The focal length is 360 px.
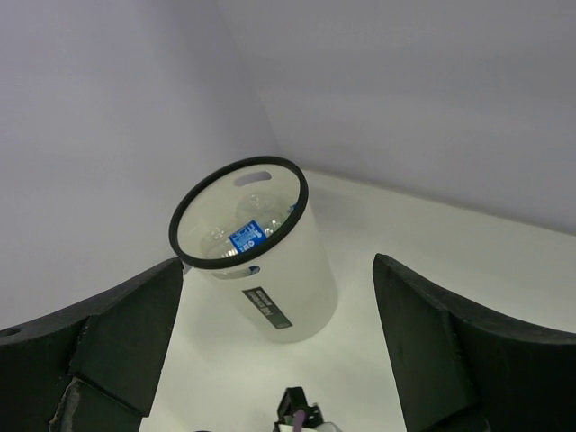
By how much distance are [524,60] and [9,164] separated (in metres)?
0.715

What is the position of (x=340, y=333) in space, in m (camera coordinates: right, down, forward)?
(0.080, 0.180, 0.558)

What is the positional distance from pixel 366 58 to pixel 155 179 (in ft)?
1.456

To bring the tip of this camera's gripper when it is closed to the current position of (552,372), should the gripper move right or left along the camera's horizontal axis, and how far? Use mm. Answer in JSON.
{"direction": "right", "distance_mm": 42}

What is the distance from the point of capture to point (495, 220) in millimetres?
611

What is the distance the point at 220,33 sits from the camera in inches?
27.69

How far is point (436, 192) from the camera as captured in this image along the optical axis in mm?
677

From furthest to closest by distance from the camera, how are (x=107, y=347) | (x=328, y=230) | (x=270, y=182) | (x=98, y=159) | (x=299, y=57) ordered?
(x=328, y=230) > (x=299, y=57) > (x=98, y=159) > (x=270, y=182) > (x=107, y=347)

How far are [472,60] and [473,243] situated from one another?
0.952 ft

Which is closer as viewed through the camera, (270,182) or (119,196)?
(270,182)

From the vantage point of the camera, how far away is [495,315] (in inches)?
3.36

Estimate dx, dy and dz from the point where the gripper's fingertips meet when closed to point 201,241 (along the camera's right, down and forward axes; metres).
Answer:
(-0.118, 0.013, 0.344)

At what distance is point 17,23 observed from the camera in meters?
0.485

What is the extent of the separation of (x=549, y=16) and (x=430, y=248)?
1.176 feet

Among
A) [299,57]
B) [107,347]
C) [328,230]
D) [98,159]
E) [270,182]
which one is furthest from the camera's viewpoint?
[328,230]

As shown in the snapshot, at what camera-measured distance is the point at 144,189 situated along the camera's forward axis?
0.681m

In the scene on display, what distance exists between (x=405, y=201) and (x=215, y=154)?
411 mm

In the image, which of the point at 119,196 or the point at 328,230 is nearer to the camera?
the point at 119,196

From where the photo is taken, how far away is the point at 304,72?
67.2 centimetres

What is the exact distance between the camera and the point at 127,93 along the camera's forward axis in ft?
2.005

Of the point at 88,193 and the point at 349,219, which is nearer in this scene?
the point at 88,193

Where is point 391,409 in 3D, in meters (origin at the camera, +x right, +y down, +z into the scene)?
(0.132, 0.250, 0.461)

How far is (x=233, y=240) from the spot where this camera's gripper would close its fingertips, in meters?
0.319

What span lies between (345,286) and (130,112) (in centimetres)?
48.4

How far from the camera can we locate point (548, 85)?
0.428 metres

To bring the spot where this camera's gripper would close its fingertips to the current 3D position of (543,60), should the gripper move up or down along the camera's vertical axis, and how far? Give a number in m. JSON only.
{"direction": "up", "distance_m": 0.205}

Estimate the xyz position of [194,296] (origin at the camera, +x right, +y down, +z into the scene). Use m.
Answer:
(-0.191, 0.157, 0.714)
